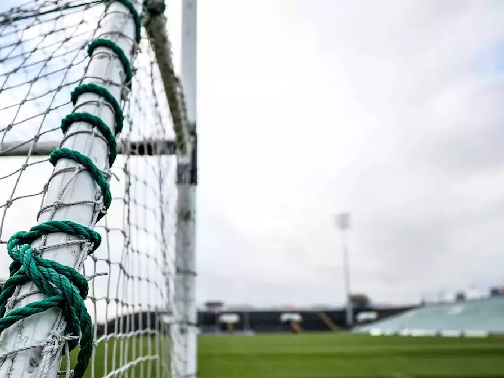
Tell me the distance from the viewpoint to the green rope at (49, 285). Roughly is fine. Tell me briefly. Along the camera's viewing axis, the green rope at (49, 285) is 578 mm out.
